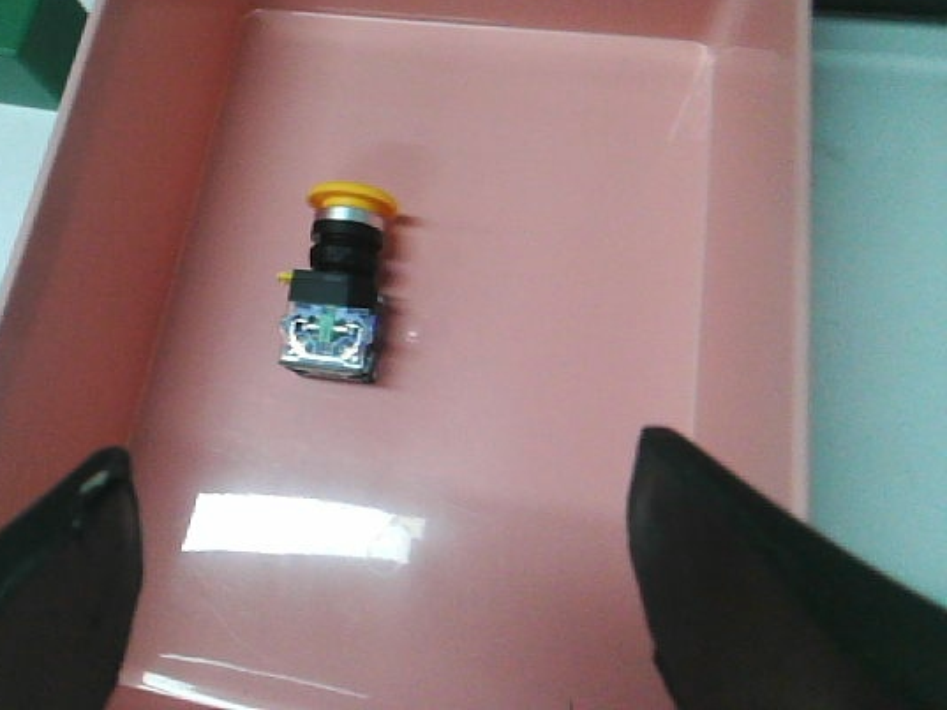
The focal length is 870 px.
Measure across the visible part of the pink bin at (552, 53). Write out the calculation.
True span ~ 23.7 cm
Opposite edges: (7, 287), (805, 287)
Span in the image = 805 - 7 = 798 px
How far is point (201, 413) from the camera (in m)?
0.347
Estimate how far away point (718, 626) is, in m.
0.090
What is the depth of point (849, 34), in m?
0.379
